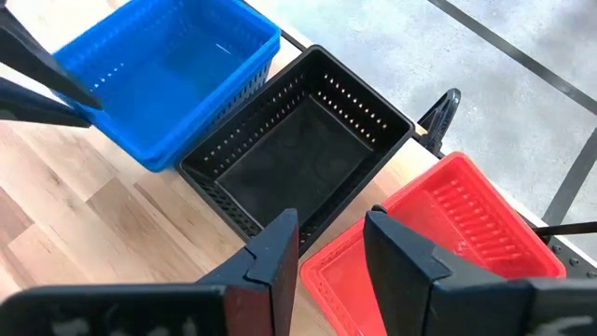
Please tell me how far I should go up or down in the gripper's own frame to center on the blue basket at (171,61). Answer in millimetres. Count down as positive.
-51

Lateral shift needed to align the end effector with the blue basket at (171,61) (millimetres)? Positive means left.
+160

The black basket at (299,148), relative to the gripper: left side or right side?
left

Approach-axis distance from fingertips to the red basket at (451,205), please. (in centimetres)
16.1

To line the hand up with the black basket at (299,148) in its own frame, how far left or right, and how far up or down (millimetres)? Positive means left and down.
(+15, +36)

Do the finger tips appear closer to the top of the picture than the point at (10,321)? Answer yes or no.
Yes

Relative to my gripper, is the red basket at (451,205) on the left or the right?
right

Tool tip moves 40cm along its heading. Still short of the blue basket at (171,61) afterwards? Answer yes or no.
No

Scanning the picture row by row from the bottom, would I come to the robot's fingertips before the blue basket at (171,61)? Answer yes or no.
Yes

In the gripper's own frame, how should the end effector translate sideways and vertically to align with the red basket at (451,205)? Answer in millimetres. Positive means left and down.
(-129, +78)

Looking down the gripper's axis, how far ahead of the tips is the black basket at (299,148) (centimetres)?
21.2

